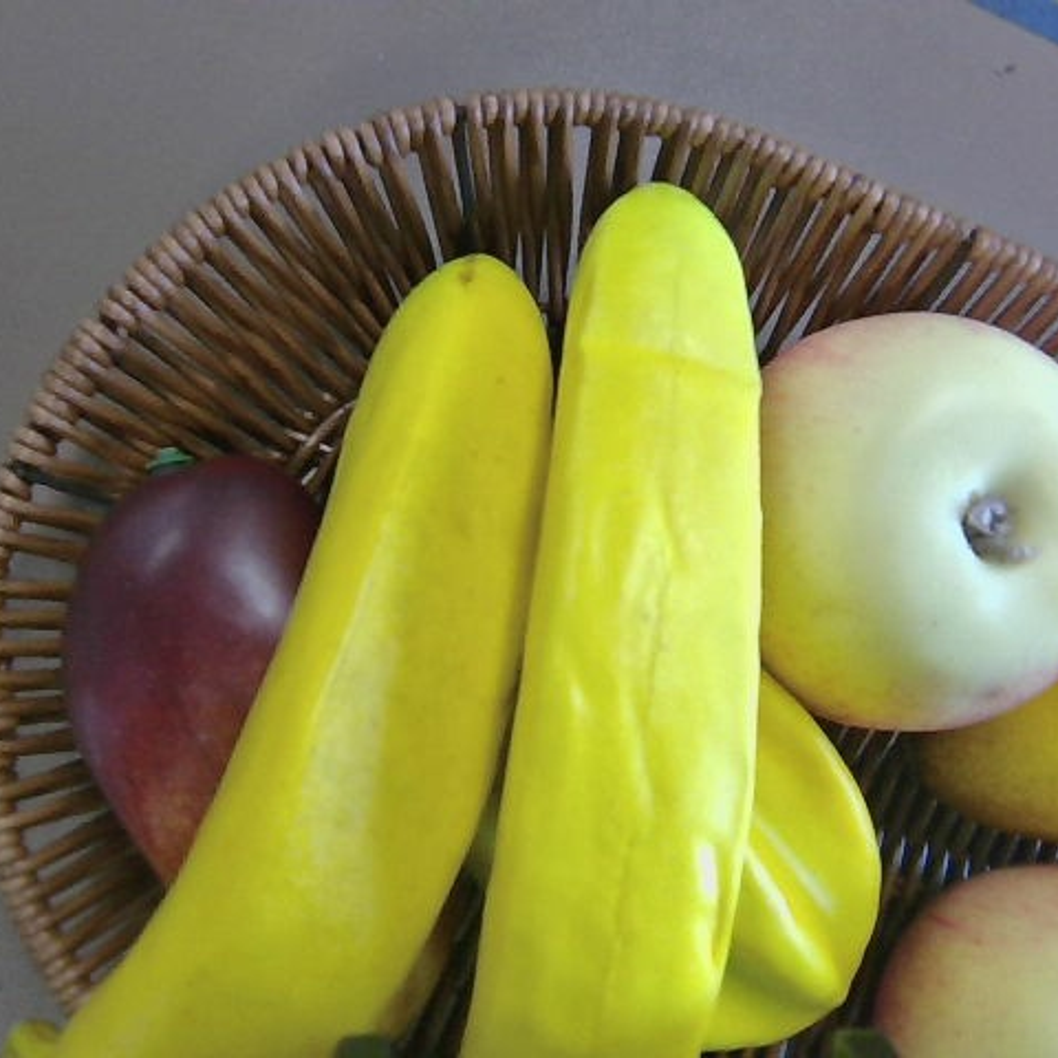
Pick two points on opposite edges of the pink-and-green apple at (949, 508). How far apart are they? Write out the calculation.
Real size ~ 7.4 cm
Opposite edges: (947, 726), (951, 316)
Size in the image = sqrt((951 - 947)**2 + (726 - 316)**2) = 410 px
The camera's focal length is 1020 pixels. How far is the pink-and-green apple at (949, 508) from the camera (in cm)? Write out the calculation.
Depth = focal length * real size / size in the image = 1020 * 7.4 / 410 = 18.4 cm
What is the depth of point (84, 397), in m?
0.197
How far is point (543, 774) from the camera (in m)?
0.145
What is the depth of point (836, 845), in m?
0.188
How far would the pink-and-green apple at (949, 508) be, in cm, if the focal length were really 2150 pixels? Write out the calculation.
Depth = focal length * real size / size in the image = 2150 * 7.4 / 410 = 38.8 cm
